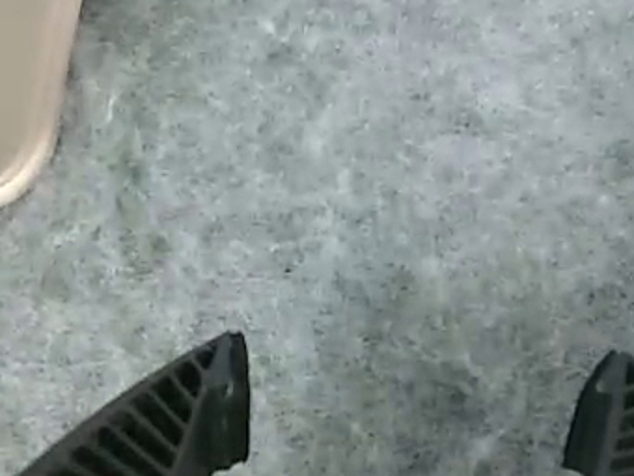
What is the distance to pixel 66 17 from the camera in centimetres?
19.1

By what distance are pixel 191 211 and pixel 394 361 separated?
0.175 feet

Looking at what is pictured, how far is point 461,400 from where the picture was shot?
16.1 centimetres

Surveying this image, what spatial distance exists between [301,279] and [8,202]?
0.067m

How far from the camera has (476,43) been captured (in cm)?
18.4

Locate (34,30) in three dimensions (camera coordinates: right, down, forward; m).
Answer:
(-0.062, -0.045, 0.184)

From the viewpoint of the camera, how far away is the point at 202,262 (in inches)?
6.89

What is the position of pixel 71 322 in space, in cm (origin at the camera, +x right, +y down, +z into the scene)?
(-5.1, 1.7, 17.4)

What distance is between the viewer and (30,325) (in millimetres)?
175

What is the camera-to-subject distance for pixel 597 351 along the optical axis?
16.1cm

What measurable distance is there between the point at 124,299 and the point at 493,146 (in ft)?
0.273

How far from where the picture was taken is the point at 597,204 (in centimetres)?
17.0

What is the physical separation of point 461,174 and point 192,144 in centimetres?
5.8

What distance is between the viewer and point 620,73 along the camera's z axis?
0.584ft

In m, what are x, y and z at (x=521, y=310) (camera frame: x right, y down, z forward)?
(0.040, 0.014, 0.165)

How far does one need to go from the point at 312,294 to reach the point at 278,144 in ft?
0.112

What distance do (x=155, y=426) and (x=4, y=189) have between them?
0.297 feet

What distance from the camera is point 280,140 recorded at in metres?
0.181
